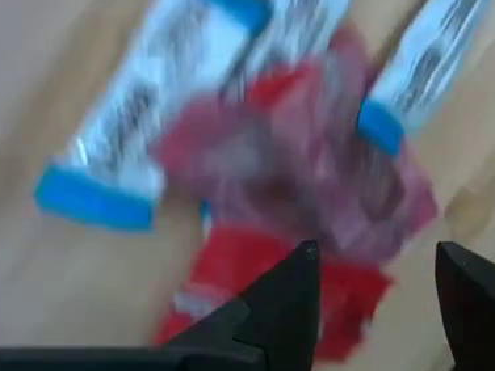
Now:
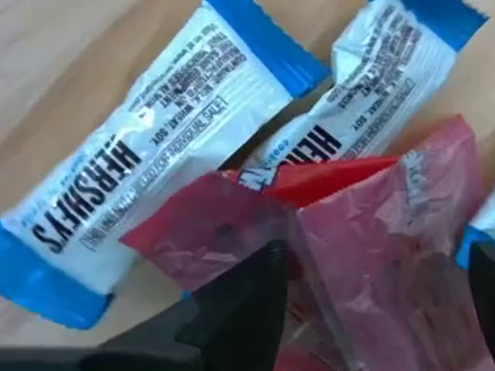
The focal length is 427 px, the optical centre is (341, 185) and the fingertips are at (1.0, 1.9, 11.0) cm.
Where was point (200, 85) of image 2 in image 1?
[186, 34]
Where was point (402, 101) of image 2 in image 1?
[324, 19]
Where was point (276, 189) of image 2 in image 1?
[257, 97]
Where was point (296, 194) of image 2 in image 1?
[268, 98]
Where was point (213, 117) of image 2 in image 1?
[201, 55]
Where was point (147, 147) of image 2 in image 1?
[162, 84]
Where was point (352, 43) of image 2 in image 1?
out of view
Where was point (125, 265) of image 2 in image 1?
[162, 174]
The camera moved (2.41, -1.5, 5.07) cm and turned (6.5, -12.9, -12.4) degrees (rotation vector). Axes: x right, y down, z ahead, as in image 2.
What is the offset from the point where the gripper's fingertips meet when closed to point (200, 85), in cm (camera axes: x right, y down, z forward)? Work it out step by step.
Match in image 1: (186, 34)
Lens distortion: small
Without the rotation = (186, 34) rotated by (-6.5, 12.9, 12.4) degrees = (319, 75)
Parallax in x = 319 − 200 = 119 px
Pixels from centre = 319 − 341 = -22 px
Depth = (focal length × move right − pixels from centre × move ahead) ÷ parallax = (427 × 2.41 − (-22) × 5.07) ÷ 119 = (1029.07 − (-111.54)) ÷ 119 = 1140.61 ÷ 119 = 9.6 cm
Right of the camera = (x − centre x) × depth ÷ focal length = (200 − 341) × 9.6 ÷ 427 = -3.2 cm
Down from the camera = (y − centre y) × depth ÷ focal length = (85 − 185) × 9.6 ÷ 427 = -2.2 cm
From the fingertips = (right, down, depth) − fingertips = (-3.2, -2.2, 9.6) − (1.0, 1.9, 11.0) = (-4.2, -4.1, -1.4) cm
Between the fingers? no
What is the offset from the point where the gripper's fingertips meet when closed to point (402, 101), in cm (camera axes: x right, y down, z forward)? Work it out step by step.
Match in image 1: (324, 19)
Lens distortion: small
Without the rotation = (324, 19) rotated by (-6.5, 12.9, 12.4) degrees = (450, 80)
Parallax in x = 450 − 402 = 48 px
Pixels from centre = 450 − 341 = 109 px
Depth = (focal length × move right − pixels from centre × move ahead) ÷ parallax = (427 × 2.41 − 109 × 5.07) ÷ 48 = (1029.07 − 552.63) ÷ 48 = 476.44 ÷ 48 = 9.9 cm
Right of the camera = (x − centre x) × depth ÷ focal length = (402 − 341) × 9.9 ÷ 427 = 1.4 cm
Down from the camera = (y − centre y) × depth ÷ focal length = (101 − 185) × 9.9 ÷ 427 = -1.9 cm
From the fingertips = (right, down, depth) − fingertips = (1.4, -1.9, 9.9) − (1.0, 1.9, 11.0) = (0.4, -3.8, -1.1) cm
Between the fingers? no
